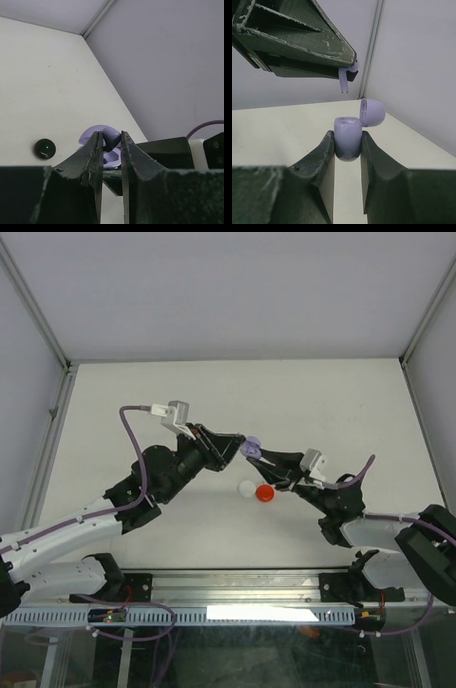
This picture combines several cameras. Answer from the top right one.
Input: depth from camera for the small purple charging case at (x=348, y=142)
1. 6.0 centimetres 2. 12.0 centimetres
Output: 2.
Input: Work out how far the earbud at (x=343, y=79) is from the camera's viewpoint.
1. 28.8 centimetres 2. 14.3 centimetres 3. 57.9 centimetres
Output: 2.
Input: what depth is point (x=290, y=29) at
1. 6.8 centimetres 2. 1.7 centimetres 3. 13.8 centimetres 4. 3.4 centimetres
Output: 3.
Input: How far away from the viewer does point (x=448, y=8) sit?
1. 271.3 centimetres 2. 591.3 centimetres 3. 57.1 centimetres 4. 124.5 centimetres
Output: 3.
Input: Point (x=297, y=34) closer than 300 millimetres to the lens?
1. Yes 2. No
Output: 1.
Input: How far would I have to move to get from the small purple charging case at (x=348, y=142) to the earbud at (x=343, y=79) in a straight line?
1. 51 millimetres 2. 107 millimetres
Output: 1.
